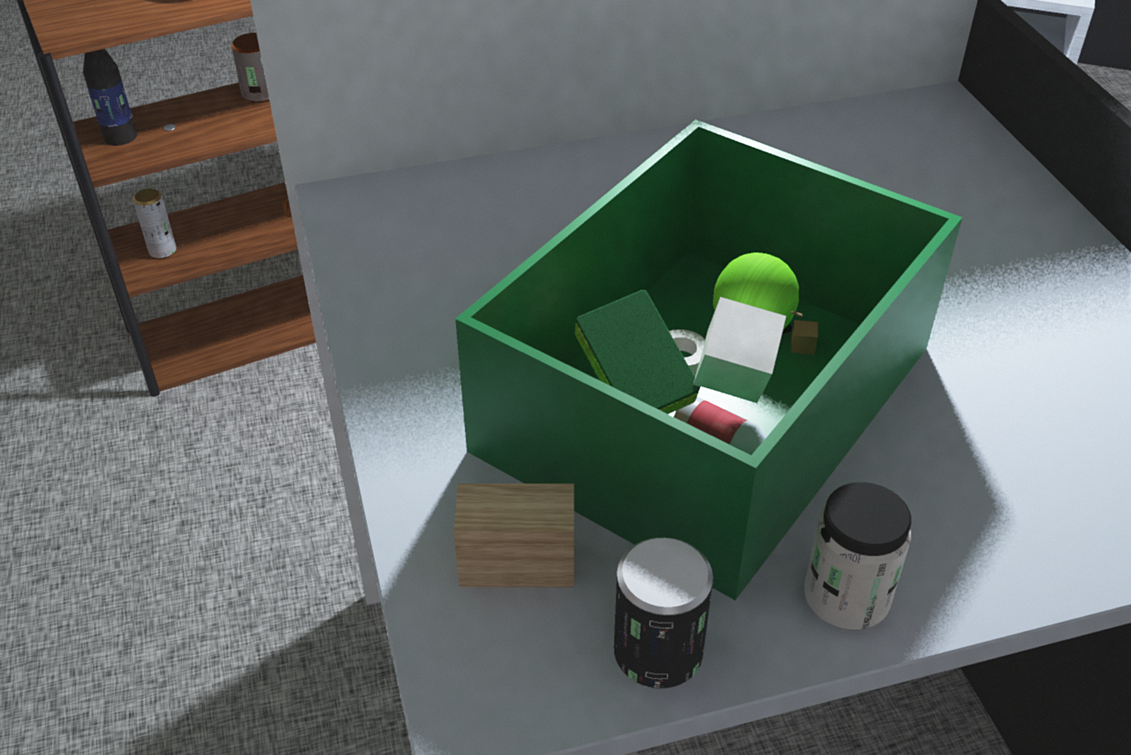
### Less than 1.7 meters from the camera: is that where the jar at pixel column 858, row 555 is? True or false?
True

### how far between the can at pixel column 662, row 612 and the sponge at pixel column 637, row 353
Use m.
About 0.270 meters

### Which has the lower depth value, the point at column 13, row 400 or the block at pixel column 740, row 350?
The block at pixel column 740, row 350

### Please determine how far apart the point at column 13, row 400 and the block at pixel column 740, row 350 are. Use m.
About 1.916 meters

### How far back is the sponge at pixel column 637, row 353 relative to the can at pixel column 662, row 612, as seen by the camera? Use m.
About 0.183 meters

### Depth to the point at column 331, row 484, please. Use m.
About 2.306 meters

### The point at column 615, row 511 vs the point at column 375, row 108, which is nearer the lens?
The point at column 615, row 511

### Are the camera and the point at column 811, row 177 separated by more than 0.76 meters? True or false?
True

